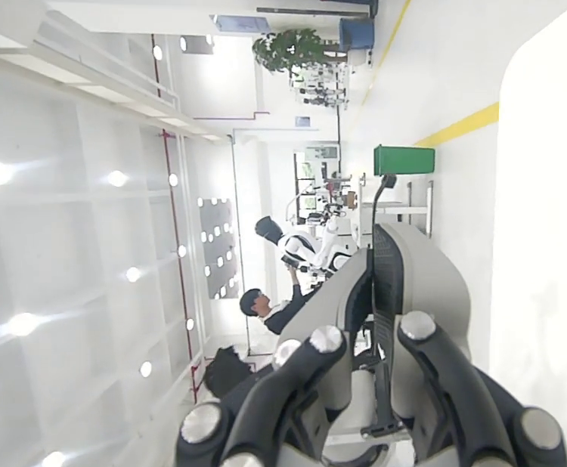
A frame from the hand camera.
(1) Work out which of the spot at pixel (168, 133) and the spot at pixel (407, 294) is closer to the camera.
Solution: the spot at pixel (407, 294)
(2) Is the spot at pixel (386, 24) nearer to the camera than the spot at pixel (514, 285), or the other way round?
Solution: the spot at pixel (514, 285)
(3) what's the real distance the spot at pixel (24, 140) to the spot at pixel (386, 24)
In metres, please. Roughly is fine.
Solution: about 4.9 m
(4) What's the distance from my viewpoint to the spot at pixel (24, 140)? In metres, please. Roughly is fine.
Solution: about 5.5 m
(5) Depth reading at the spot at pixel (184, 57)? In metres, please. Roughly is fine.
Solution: about 7.6 m
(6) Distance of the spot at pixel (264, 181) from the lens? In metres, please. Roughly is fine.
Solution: about 7.8 m
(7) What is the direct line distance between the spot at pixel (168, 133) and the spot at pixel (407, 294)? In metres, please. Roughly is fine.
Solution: about 8.7 m
